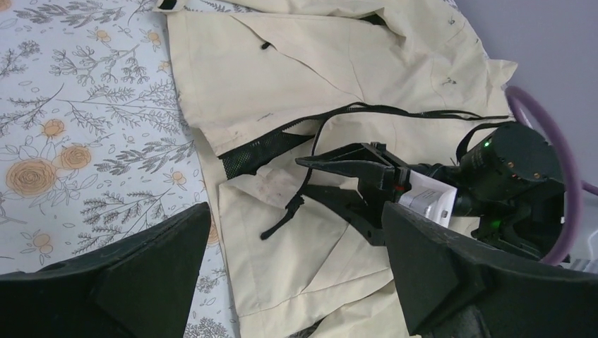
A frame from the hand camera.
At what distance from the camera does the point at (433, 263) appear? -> Roughly 9.2 centimetres.
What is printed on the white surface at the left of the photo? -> A pattern of orange flowers and grey leafy sprigs is printed on it.
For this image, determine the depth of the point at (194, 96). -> 38.7 centimetres.
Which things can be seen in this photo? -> Cream garment, floral-patterned surface, black gripper device, purple curved piece, dark gripper fingers
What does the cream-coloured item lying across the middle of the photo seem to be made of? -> It seems to be made of woven fabric.
